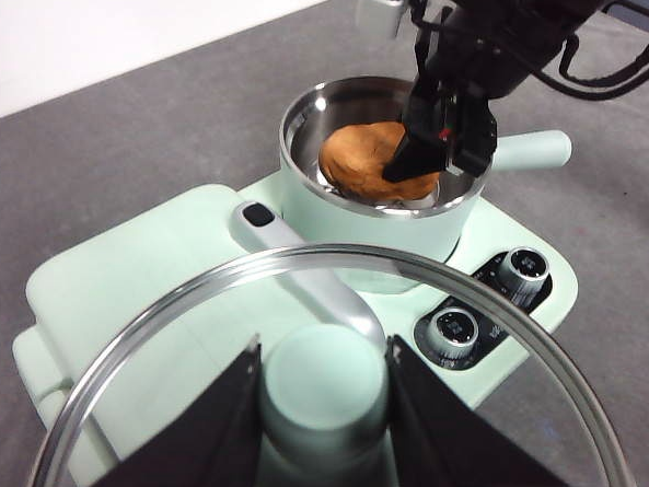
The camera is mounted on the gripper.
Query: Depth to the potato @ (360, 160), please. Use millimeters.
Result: 370 millimeters.
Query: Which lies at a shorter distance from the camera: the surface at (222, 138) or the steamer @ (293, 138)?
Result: The steamer @ (293, 138).
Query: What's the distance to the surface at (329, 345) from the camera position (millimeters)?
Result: 113 millimeters.
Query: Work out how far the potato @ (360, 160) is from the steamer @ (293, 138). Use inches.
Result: 2.1 inches.
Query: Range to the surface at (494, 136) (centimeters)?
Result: 33.1 centimeters.
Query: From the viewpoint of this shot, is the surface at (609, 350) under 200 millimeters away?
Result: No.
